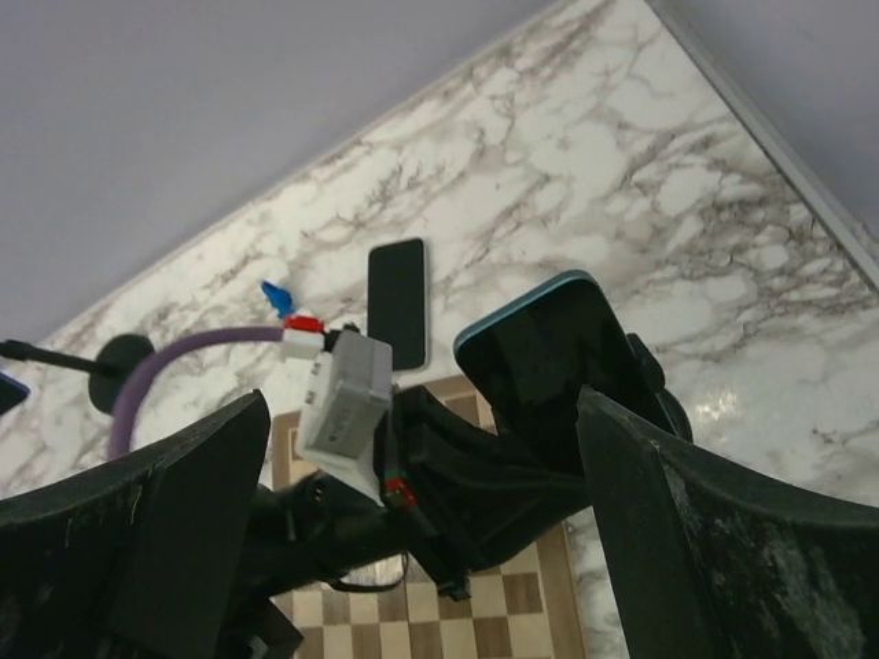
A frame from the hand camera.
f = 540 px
To get the phone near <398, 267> to the chessboard near <519, 614>, which way does it have to go in the frame: down or up?
(1) up
(2) down
Answer: (2) down
are the fingers sitting to the right of the chessboard near <519, 614>?
(1) Yes
(2) No
Answer: (2) No
Assuming the gripper stays put, which way should the phone be moved to align with it? Pick left or right.
(1) left
(2) right
Answer: (2) right
Hey, if I nudge the gripper 6 inches forward, are the fingertips going to end up past the phone?
(1) No
(2) Yes
Answer: (1) No
